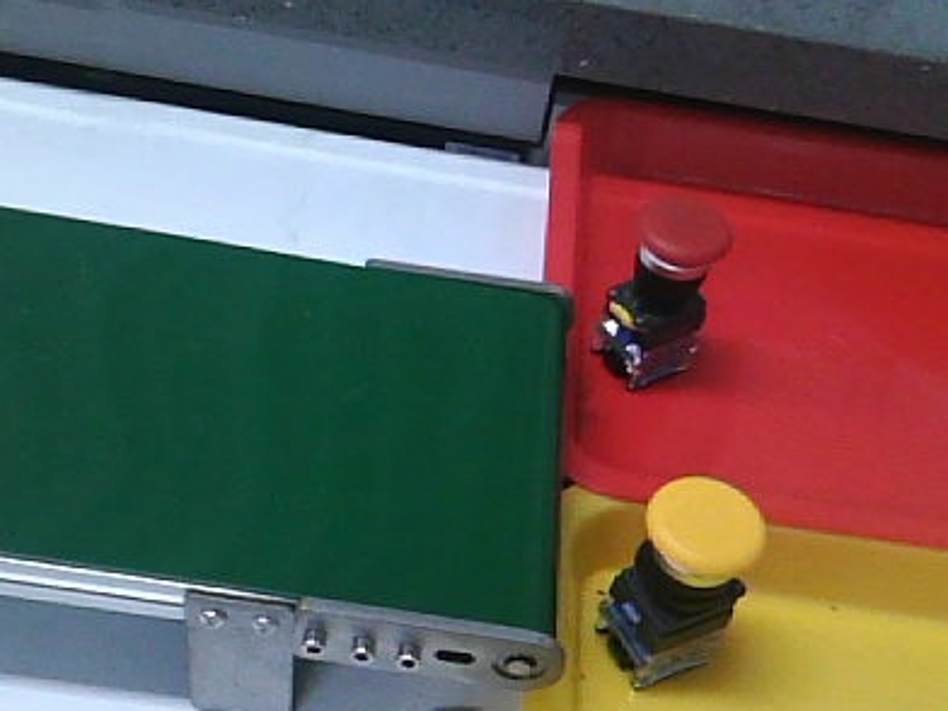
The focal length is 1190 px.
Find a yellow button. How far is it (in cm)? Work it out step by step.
Position in the image: (702, 523)
Opposite edges: (681, 479), (730, 577)
Apparent size = sqrt((730 - 681)^2 + (577 - 479)^2) = 110 px
Actual size ≈ 3.6 cm
Depth = focal length * actual size / apparent size = 1190 * 3.6 / 110 = 38.9 cm
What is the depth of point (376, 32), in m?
0.55
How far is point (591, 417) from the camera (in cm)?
50.0
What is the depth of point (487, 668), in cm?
35.8
